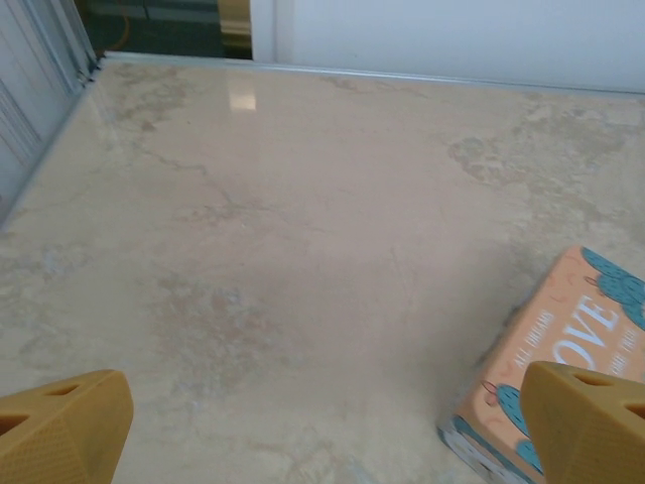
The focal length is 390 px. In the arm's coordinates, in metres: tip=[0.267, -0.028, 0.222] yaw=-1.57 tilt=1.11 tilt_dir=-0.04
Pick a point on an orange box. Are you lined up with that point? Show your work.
Orange box: at (581, 320)
Spot straight below the gripper: (295, 480)
Offset right in the image ≈ 0.189 m
Offset up in the image ≈ 0.090 m
Image right, in the arm's axes = (cos(yaw), sin(yaw)) = (cos(-1.57), sin(-1.57)) = (0.001, -1.000)
Image up, in the arm's axes = (-sin(yaw), cos(yaw)) = (1.000, 0.001)
Move = offset right × image right + offset up × image up = 0.189 × (0.001, -1.000) + 0.090 × (1.000, 0.001) = (0.090, -0.189) m
New position = tip + move = (0.267, -0.028) + (0.090, -0.189) = (0.357, -0.217) m
Distance to move = √(0.090² + (-0.189)²) = 0.209 m
Lined up (within 0.02 m)? 0.209 ≥ 0.02, so no
